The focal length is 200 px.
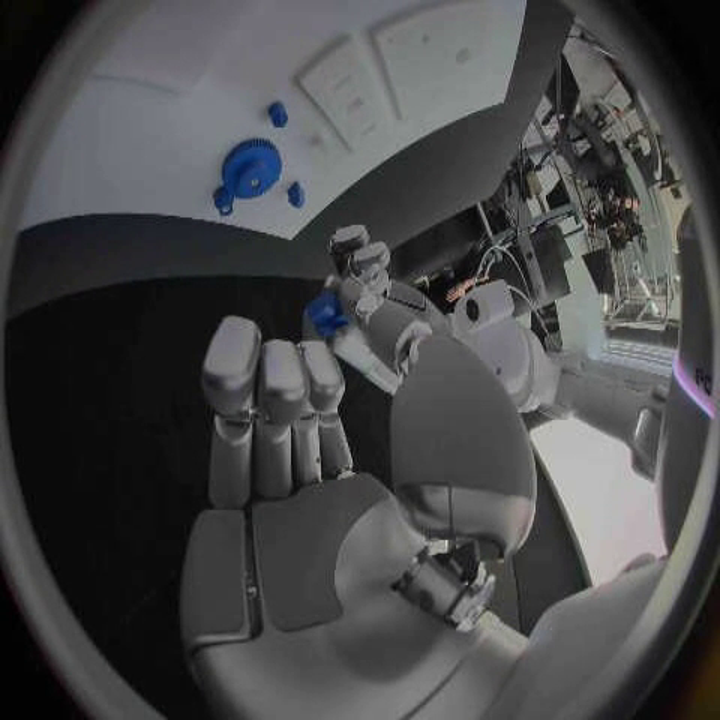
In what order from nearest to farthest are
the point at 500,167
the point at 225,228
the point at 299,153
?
the point at 299,153 < the point at 225,228 < the point at 500,167

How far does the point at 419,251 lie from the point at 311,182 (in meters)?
1.358

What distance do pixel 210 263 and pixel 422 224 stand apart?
569 mm

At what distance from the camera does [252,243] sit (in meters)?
0.291

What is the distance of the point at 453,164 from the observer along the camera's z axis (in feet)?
0.947

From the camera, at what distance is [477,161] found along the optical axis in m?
0.288

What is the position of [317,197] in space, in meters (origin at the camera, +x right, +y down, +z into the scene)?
(-0.053, -0.188, 0.258)

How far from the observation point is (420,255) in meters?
1.393

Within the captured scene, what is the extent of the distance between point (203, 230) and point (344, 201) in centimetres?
22.4

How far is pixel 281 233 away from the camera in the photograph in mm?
299

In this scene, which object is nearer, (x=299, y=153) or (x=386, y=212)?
(x=299, y=153)

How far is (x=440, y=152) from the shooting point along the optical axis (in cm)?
25.0

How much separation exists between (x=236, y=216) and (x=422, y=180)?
332 millimetres

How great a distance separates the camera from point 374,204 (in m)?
0.354

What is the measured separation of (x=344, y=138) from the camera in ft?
0.561

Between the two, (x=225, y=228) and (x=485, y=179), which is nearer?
(x=225, y=228)

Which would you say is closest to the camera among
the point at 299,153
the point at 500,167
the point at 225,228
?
the point at 299,153

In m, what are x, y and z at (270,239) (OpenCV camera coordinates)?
(-0.143, -0.164, 0.308)

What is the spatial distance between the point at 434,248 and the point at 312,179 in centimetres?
137.3

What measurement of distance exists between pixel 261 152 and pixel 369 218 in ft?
1.001

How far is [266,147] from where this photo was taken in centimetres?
13.6

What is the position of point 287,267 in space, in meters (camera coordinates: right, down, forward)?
(-0.158, -0.172, 0.448)

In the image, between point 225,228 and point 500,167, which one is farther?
point 500,167
